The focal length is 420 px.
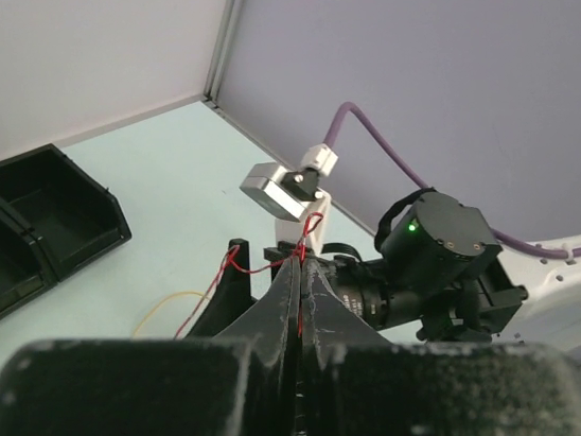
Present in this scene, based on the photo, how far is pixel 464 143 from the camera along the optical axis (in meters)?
0.77

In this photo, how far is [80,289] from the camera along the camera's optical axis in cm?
58.4

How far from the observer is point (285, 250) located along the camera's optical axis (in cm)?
30.1

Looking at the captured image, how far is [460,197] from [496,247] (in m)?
0.58

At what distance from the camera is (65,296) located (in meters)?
0.57

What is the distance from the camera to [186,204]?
760 millimetres

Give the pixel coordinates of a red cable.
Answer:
(249, 272)

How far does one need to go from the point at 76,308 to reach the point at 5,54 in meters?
0.37

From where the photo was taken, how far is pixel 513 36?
2.126ft

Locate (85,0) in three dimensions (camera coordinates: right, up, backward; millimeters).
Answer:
(-312, 331, -636)

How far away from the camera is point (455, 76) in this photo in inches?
28.49

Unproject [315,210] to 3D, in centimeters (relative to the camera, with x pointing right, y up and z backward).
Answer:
(1.8, 0.5, -29.9)

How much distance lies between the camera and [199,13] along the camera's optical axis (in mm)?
854

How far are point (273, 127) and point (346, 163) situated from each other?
0.21m

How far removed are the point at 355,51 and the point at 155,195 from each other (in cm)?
47.2

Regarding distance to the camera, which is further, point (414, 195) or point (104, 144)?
point (104, 144)

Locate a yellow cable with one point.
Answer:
(183,293)

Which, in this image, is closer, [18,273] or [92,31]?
[18,273]

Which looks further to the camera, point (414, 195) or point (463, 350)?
point (414, 195)
